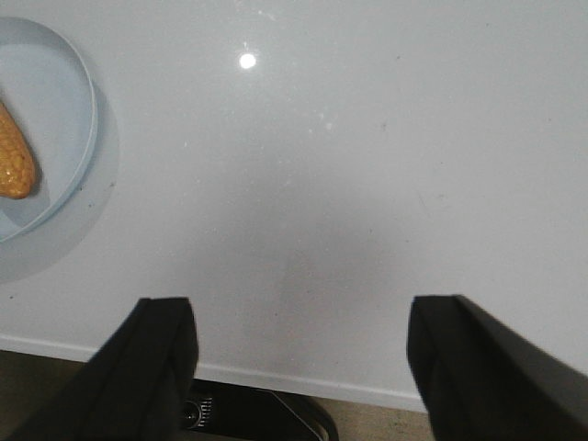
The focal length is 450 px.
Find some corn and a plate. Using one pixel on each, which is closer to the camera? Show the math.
Corn: at (16, 167), depth: about 31.4 cm
Plate: at (48, 96), depth: about 35.3 cm
Compare the depths: 31.4 < 35.3
Answer: corn
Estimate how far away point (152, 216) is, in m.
0.323
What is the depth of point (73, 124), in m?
0.345
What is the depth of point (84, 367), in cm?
8.3
